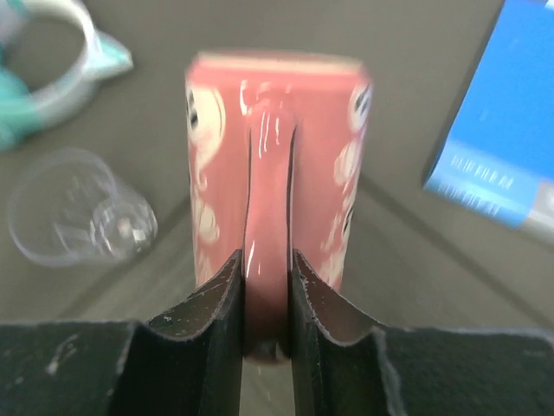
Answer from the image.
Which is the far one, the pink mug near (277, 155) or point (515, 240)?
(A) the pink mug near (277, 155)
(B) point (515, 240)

(B) point (515, 240)

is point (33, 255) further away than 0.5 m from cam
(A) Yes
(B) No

(B) No

